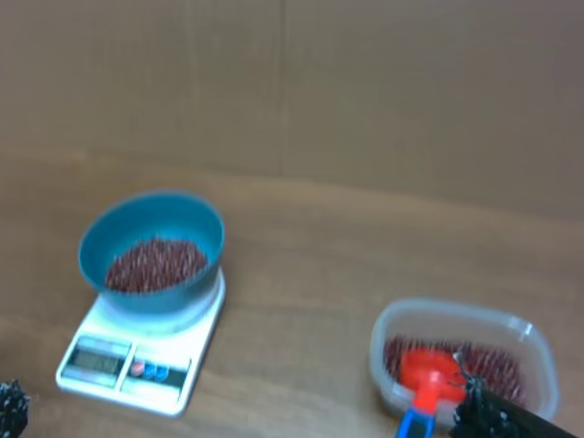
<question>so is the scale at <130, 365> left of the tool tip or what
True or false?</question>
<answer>true</answer>
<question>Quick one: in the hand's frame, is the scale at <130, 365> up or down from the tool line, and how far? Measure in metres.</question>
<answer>down by 0.253 metres</answer>
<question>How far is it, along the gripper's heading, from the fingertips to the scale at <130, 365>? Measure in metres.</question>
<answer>0.321 metres</answer>
